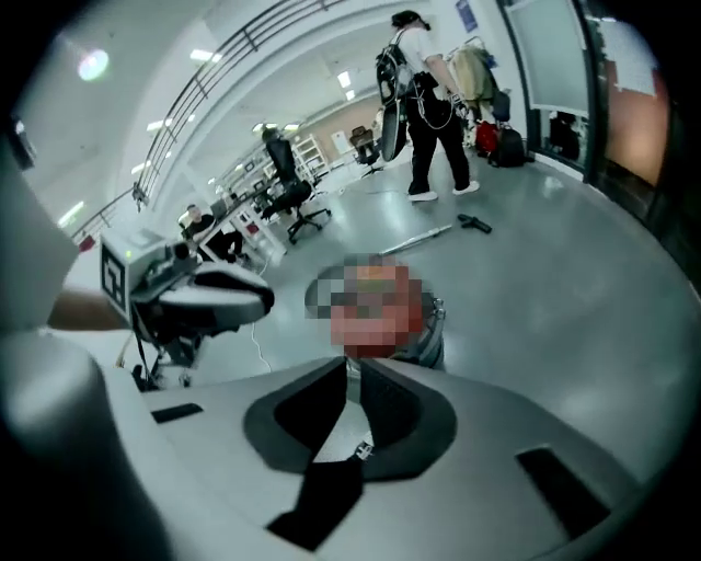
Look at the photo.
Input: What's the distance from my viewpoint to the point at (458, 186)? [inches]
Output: roughly 49.4 in
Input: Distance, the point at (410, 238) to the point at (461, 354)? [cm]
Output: roughly 82.8 cm
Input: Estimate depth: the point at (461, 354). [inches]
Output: roughly 21.7 in
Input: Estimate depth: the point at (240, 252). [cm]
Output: roughly 246.7 cm
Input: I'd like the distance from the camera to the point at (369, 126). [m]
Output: roughly 5.504 m
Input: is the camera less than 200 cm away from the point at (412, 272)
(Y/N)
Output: Y
